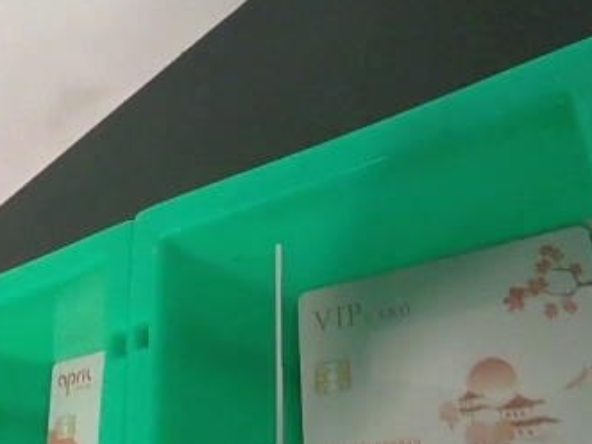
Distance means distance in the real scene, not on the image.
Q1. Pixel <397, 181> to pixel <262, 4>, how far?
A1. Measured point to point, pixel <397, 181> and pixel <262, 4> are 18.3 centimetres apart.

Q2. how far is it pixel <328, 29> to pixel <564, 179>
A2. Pixel <328, 29> and pixel <564, 179> are 15.0 centimetres apart.

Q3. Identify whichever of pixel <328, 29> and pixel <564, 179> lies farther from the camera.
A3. When pixel <328, 29> and pixel <564, 179> are compared by camera distance, the farther is pixel <328, 29>.

